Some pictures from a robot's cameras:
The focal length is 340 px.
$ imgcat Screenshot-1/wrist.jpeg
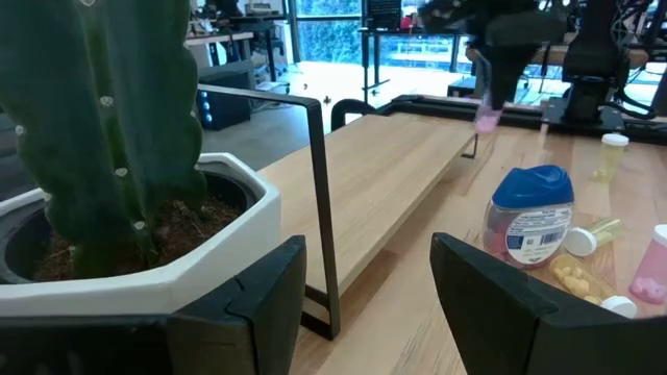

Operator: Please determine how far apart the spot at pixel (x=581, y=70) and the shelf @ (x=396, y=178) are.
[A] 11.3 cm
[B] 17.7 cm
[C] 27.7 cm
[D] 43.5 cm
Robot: [D]
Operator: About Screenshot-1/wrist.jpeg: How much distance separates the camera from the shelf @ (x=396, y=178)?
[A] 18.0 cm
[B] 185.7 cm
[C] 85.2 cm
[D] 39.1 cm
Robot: [D]
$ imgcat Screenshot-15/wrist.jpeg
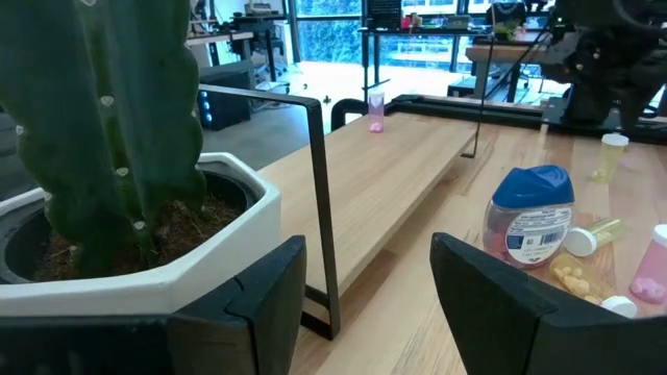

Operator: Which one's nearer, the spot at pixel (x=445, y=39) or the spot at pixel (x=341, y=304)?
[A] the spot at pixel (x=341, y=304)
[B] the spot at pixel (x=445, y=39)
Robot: [A]
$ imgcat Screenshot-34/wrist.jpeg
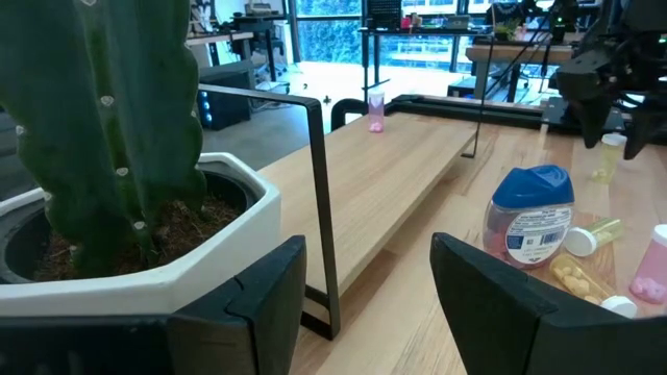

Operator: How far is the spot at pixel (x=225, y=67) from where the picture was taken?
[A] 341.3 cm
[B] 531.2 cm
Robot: [A]
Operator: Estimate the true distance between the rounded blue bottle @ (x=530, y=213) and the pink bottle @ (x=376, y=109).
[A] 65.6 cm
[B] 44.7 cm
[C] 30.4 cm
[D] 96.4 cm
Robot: [C]
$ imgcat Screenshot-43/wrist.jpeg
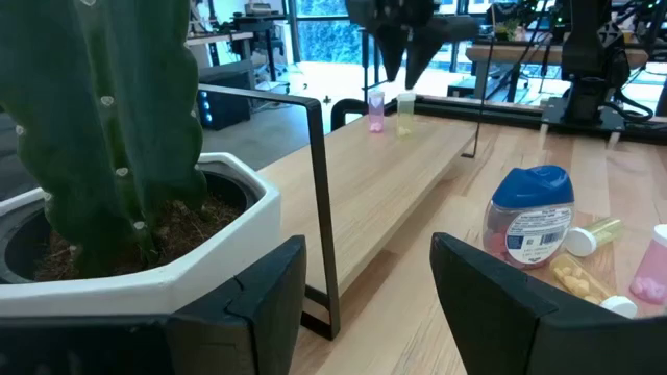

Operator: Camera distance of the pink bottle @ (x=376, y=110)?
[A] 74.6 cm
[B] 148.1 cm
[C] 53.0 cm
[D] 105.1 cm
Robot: [C]
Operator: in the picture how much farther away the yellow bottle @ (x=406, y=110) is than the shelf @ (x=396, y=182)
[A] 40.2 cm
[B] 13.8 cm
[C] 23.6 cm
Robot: [B]
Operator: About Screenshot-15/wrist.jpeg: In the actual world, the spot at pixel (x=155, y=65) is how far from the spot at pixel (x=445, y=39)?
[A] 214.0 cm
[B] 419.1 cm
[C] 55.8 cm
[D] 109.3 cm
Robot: [B]
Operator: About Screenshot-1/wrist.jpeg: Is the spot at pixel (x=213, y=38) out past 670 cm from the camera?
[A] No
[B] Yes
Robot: [A]
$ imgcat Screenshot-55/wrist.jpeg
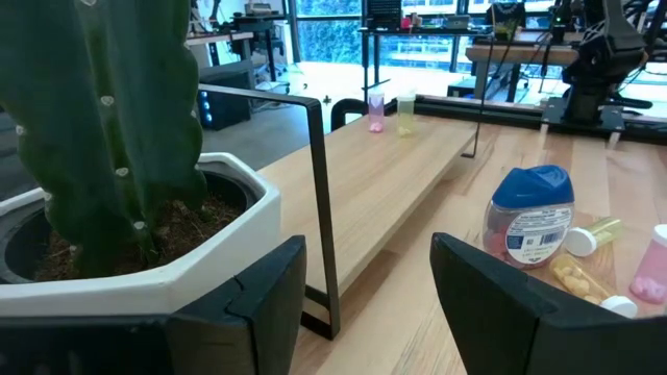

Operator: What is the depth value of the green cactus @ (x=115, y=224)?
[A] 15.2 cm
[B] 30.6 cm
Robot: [A]
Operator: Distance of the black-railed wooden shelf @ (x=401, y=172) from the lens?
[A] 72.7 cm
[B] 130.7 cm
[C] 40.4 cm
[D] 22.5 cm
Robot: [C]
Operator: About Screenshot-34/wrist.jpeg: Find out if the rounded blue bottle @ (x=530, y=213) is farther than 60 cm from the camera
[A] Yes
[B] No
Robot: [B]
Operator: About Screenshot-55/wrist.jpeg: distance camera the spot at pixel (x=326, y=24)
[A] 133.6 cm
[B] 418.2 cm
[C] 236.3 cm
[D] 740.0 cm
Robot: [B]
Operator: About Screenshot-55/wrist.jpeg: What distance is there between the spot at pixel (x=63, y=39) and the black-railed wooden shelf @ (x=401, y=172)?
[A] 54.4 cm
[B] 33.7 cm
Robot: [B]
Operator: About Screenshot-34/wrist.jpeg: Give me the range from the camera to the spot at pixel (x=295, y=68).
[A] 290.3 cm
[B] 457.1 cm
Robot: [B]
